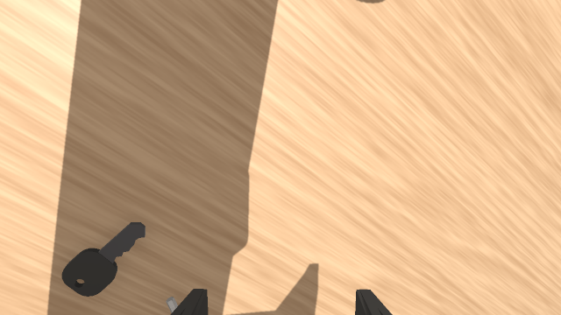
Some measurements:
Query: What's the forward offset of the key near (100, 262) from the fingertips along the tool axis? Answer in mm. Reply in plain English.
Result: Projected onto the approach axis, the distance from the fingertips to the key near (100, 262) comes to 23 millimetres.
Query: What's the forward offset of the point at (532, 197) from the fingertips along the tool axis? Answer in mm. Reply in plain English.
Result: Projected onto the approach axis, the distance from the fingertips to the point at (532, 197) comes to 104 millimetres.
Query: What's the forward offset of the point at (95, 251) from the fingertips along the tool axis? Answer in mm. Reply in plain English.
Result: Projected onto the approach axis, the distance from the fingertips to the point at (95, 251) comes to 24 millimetres.
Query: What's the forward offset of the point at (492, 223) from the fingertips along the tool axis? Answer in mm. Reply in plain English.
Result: Projected onto the approach axis, the distance from the fingertips to the point at (492, 223) comes to 94 millimetres.
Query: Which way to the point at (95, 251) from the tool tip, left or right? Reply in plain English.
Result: Aligning the TCP with the point at (95, 251) requires a shift to the left.
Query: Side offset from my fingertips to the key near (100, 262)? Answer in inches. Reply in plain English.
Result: To line the gripper up with the key near (100, 262), it needs to move 3.1 inches left.
